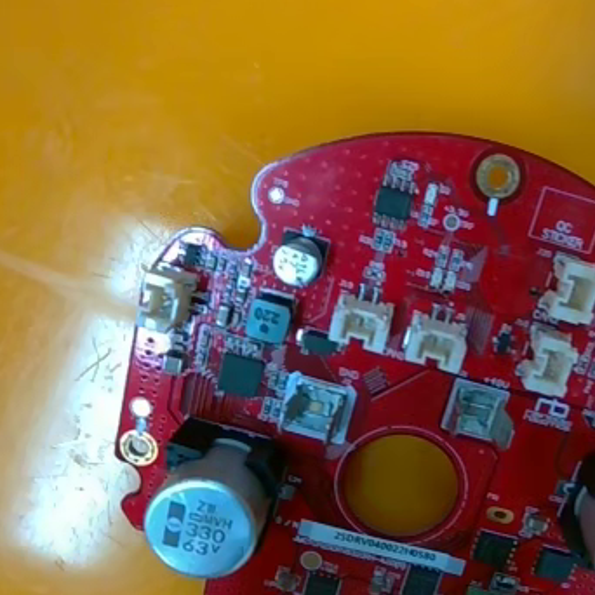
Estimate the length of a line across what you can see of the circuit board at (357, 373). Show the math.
Actual size ≈ 7.1 cm
Edges: (152, 271), (572, 481)
Size in the image = √((572 - 152)² + (481 - 271)²) = 470 px
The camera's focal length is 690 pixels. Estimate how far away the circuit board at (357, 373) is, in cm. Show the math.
Distance from the camera = focal length × actual size / size in the image = 690 × 7.1 / 470 = 10.4 cm
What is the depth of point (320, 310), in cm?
10.1
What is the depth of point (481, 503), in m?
0.110
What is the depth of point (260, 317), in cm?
9.7
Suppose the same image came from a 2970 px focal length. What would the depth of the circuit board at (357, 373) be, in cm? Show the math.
Distance from the camera = focal length × actual size / size in the image = 2970 × 7.1 / 470 = 44.9 cm
